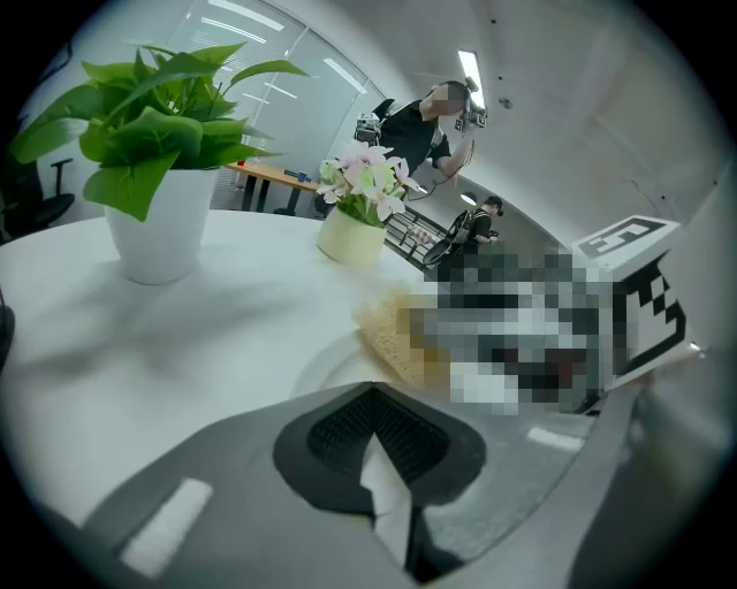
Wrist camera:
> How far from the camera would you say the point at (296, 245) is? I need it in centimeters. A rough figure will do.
26 centimeters from the camera.
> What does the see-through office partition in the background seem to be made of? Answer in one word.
Glass
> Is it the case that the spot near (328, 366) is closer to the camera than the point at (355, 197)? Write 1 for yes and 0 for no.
1
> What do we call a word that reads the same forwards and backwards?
A word that reads the same in both directions is called a palindrome.
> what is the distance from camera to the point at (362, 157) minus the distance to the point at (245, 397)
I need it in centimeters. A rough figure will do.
by 11 centimeters
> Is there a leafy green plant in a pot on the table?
Yes, there is.
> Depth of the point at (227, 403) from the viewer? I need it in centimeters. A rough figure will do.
Somewhere near 7 centimeters.
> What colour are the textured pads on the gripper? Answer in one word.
Black
